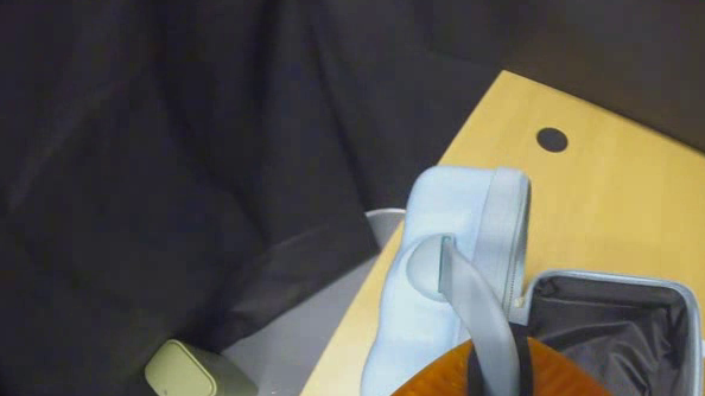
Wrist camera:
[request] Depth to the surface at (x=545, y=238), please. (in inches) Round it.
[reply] about 18 in
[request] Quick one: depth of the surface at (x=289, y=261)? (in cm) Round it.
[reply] about 115 cm
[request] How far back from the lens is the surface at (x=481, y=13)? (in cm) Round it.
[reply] about 54 cm
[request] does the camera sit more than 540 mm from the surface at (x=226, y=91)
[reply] yep
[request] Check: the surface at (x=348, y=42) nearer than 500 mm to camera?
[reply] nope
